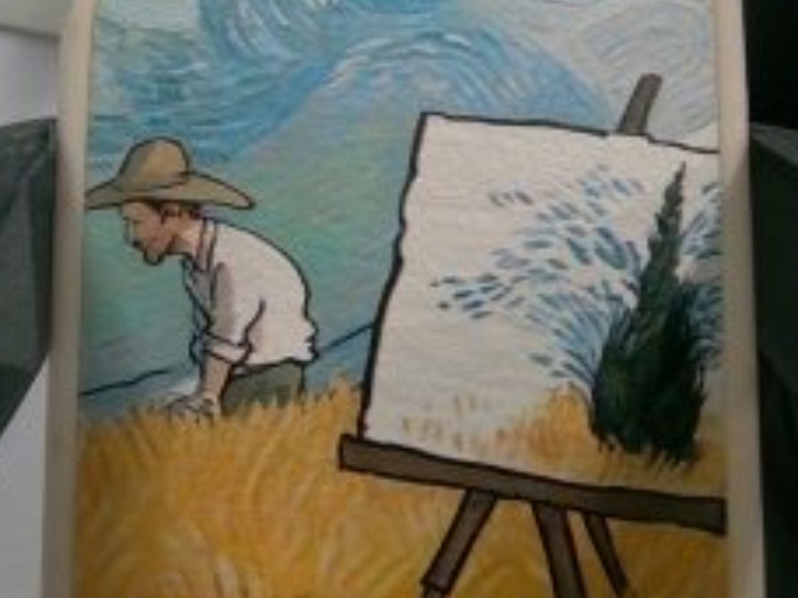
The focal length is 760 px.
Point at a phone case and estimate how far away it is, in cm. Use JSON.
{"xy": [404, 382], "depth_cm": 8.2}
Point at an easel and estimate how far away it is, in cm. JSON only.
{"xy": [558, 498], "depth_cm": 8.2}
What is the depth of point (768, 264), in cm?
8.7
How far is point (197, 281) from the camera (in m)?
0.079
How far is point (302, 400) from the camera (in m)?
0.080
